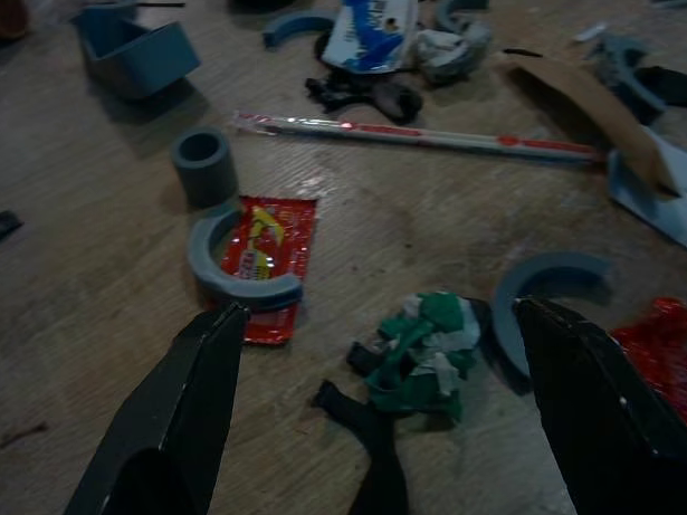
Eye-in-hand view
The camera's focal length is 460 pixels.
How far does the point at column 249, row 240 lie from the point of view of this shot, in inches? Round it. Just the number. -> 8
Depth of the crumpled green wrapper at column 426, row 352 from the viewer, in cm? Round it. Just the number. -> 16
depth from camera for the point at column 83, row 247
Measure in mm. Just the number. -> 220
